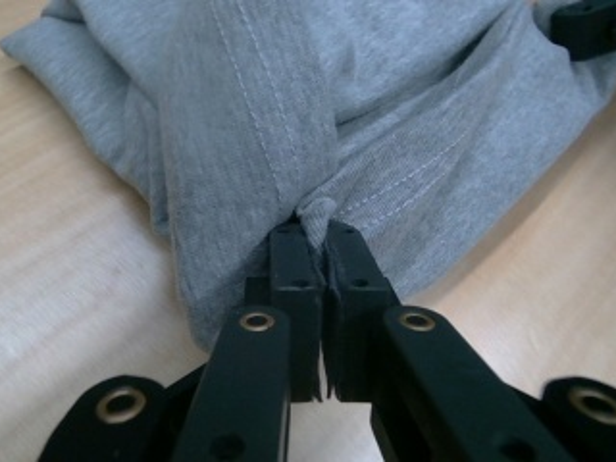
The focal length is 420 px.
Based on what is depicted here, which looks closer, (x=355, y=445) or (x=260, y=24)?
(x=260, y=24)

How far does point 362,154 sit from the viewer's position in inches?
4.44

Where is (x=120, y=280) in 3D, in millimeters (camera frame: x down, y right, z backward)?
(15, -58, -124)

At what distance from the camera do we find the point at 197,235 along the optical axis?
0.308 ft

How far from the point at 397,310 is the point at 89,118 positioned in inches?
4.40

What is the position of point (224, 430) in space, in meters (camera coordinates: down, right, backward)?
(0.024, -0.010, -0.049)

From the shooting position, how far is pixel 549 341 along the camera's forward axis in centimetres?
15.7

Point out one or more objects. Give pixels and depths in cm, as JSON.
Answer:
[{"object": "grey garment", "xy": [295, 106], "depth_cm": 9.6}]

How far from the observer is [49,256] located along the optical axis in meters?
0.121

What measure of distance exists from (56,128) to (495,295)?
170mm

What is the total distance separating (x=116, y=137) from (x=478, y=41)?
135mm

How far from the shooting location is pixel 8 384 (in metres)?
0.104

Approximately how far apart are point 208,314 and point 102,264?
50 mm

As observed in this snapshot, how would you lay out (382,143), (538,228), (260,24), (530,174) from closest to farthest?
(260,24)
(382,143)
(530,174)
(538,228)

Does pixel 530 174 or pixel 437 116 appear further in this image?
pixel 530 174

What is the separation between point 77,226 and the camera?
0.418ft

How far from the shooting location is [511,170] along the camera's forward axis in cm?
15.0

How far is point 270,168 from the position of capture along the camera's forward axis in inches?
3.71
